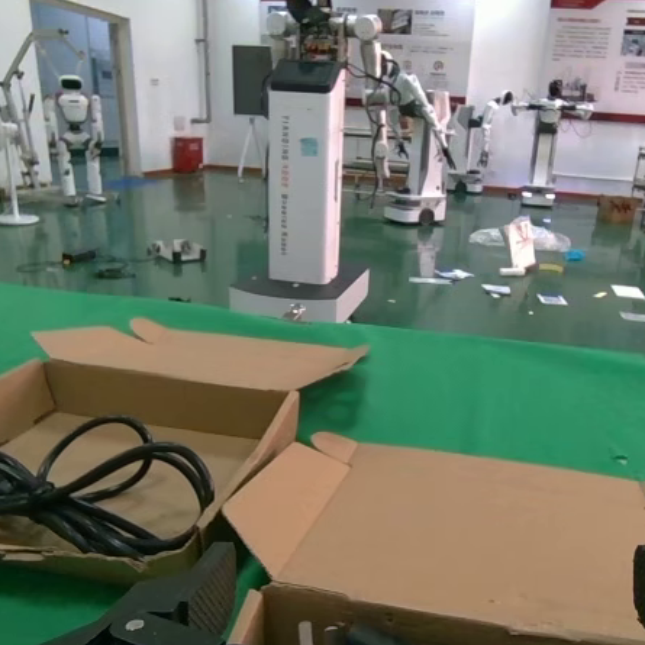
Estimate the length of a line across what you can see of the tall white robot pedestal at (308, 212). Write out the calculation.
Actual size ≈ 106.9 cm
Edges: (297, 304), (328, 61)
Apparent size = √((328 - 297)² + (304 - 61)²) = 245 px
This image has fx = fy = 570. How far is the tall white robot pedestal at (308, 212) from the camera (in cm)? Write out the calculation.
Distance from the camera = focal length × actual size / apparent size = 570 × 106.9 / 245 = 248.7 cm
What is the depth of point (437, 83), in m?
6.625
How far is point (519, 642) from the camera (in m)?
0.268
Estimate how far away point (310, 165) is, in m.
2.485
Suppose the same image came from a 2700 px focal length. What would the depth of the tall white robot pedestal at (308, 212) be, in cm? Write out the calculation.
Distance from the camera = focal length × actual size / apparent size = 2700 × 106.9 / 245 = 1178.1 cm
